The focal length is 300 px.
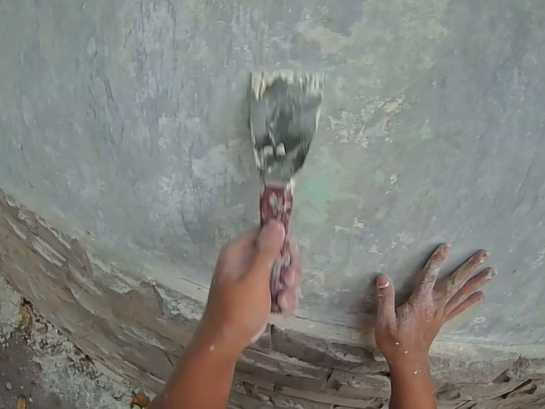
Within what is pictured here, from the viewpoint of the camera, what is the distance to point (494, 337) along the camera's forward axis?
0.326m

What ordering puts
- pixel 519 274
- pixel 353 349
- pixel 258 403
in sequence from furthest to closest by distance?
pixel 258 403 > pixel 353 349 > pixel 519 274

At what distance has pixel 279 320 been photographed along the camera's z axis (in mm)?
394

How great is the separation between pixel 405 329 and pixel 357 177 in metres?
0.172

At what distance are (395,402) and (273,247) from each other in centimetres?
25.4

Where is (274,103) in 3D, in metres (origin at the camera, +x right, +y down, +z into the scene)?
(0.000, -0.082, 0.236)

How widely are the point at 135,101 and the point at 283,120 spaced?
0.176 m

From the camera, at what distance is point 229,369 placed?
0.799 ft

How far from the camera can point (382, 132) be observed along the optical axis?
0.232 metres

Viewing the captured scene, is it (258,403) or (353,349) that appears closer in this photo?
(353,349)

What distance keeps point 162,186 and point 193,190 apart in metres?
0.048

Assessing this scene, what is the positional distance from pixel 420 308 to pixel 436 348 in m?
0.142

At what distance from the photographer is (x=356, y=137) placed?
0.242m

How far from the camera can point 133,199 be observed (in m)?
0.386

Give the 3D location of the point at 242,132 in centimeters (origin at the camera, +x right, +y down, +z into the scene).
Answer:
(-2.9, -6.6, 27.5)

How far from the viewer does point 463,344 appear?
348 mm

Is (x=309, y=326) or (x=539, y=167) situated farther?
(x=309, y=326)

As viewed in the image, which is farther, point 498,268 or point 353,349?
point 353,349

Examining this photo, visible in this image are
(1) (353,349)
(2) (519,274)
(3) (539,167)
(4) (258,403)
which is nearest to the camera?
(3) (539,167)

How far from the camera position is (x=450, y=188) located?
0.237 m

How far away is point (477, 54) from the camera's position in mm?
168

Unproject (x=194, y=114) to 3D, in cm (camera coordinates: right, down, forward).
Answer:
(-7.9, -8.5, 28.0)

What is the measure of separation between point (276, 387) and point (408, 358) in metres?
0.372
